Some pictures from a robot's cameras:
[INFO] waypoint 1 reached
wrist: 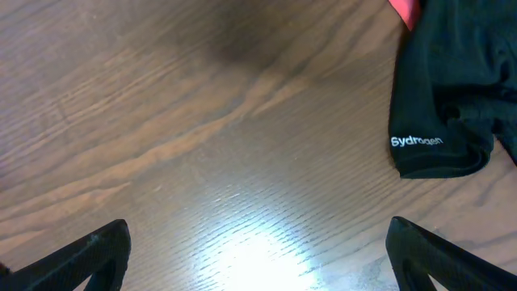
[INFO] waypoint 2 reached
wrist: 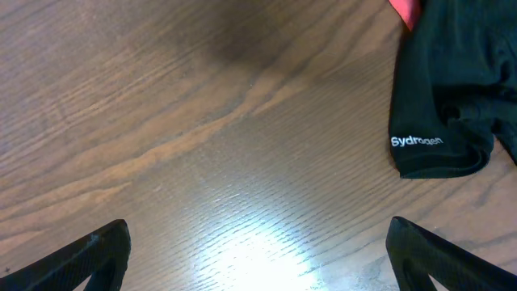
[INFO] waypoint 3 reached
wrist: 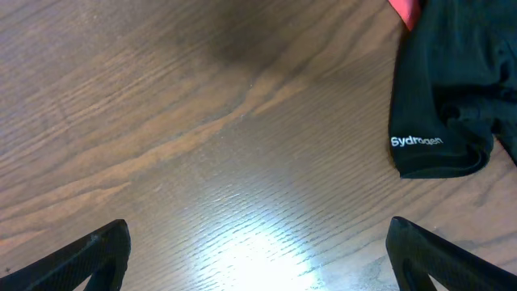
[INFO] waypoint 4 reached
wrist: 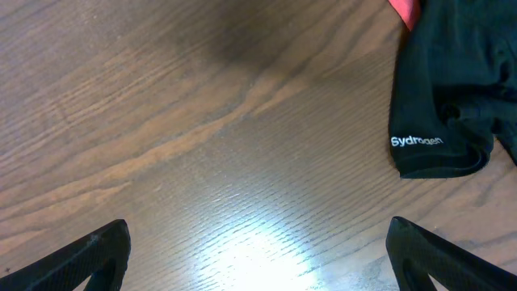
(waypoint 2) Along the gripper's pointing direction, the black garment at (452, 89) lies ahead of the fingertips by 0.168 meters.
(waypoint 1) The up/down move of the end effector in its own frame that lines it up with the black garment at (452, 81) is 0.025 meters up.
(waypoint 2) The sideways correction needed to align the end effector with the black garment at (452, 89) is 0.180 meters right.
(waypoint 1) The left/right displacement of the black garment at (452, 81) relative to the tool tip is 0.179 meters right.
